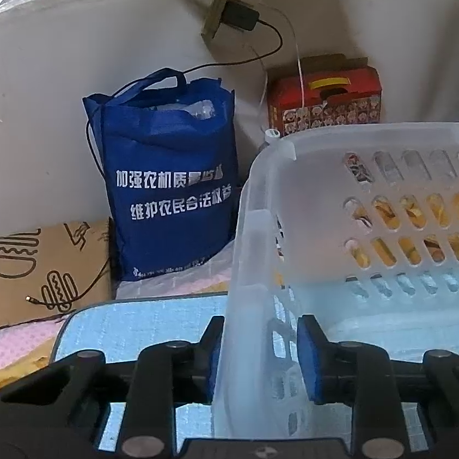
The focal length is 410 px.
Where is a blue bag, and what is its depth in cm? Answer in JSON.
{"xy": [169, 166], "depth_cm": 66.9}
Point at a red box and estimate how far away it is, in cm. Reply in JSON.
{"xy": [338, 97], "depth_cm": 84.6}
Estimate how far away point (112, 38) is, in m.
0.649
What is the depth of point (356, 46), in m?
0.856
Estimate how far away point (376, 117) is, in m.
0.916
